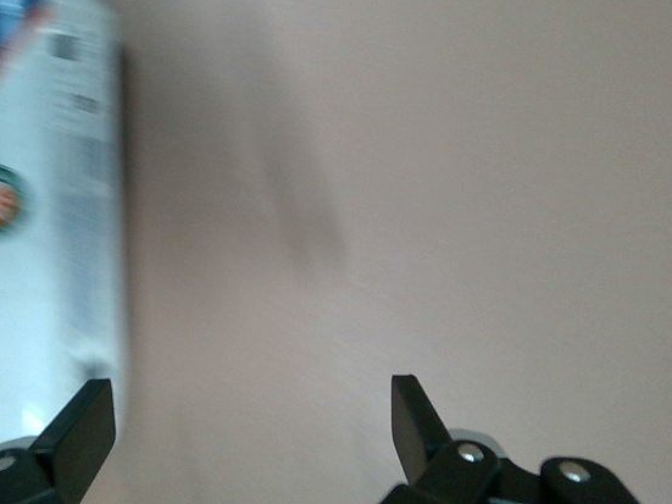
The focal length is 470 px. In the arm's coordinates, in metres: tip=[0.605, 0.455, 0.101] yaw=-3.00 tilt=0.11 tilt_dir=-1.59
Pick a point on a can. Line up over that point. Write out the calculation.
Can: pixel (27, 211)
Where the gripper would land: (260, 318)
Offset right in the picture ≈ -0.092 m
Offset up in the picture ≈ 0.061 m
Picture right, in the arm's axes = (cos(yaw), sin(yaw)) = (cos(-3.00), sin(-3.00)) = (-0.990, -0.141)
Picture up, in the arm's axes = (-sin(yaw), cos(yaw)) = (0.141, -0.990)
Move = offset right * picture right + offset up * picture up = -0.092 * (-0.990, -0.141) + 0.061 * (0.141, -0.990) = (0.100, -0.047) m
Goal = tip + move = (0.605, 0.455) + (0.100, -0.047) = (0.705, 0.408) m
Distance to move = sqrt(0.100^2 + (-0.047)^2) = 0.110 m
Lined up to begin with (within 0.02 m)? 0.110 >= 0.02, so no
